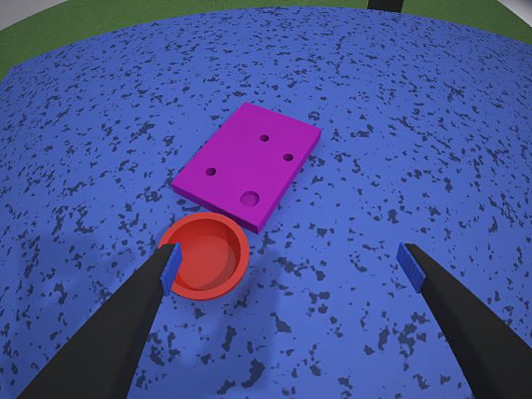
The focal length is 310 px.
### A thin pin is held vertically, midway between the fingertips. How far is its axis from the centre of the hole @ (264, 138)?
about 0.12 m

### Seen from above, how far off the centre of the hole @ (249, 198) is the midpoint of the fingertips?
about 0.07 m

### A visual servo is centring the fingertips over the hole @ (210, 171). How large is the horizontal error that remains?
about 0.10 m

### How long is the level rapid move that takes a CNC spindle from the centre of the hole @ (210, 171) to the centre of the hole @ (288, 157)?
about 0.05 m

